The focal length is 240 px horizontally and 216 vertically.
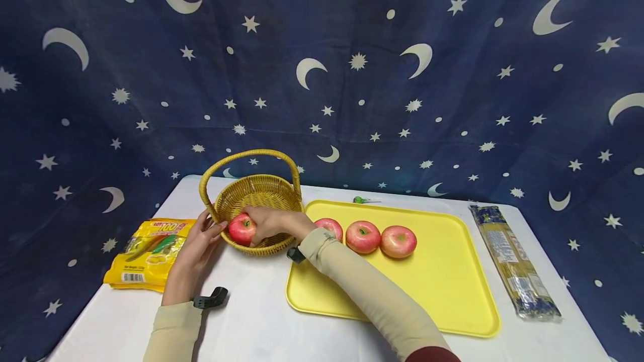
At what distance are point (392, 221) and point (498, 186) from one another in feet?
1.15

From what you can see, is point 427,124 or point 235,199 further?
point 235,199

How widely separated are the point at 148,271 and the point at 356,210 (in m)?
0.47

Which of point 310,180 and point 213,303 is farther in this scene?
point 310,180

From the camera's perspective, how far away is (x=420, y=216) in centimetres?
63.5

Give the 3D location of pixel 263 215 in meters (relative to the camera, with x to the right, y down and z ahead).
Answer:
(-0.109, 0.075, 0.458)

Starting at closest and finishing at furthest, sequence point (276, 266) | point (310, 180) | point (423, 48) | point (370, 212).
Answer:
point (423, 48)
point (276, 266)
point (370, 212)
point (310, 180)

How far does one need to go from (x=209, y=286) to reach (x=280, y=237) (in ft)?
0.61

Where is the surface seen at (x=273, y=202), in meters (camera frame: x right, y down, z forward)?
(-0.132, 0.065, 0.661)

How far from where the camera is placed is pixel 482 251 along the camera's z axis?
57.1 centimetres

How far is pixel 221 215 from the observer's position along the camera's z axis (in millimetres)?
574

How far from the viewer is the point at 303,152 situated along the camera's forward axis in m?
0.65

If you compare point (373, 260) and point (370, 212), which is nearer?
point (373, 260)

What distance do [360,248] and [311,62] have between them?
0.44 metres

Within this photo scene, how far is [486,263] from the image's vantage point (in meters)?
0.55

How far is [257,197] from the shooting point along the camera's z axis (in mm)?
674

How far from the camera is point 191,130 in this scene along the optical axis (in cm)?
60.9

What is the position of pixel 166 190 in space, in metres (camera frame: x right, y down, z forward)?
(-0.432, 0.028, 0.661)

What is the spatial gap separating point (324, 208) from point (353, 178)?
153 mm

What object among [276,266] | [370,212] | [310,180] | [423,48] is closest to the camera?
[423,48]

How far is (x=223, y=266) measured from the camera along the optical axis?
1.752 ft

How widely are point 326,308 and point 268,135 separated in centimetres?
46.5

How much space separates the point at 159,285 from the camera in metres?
0.46
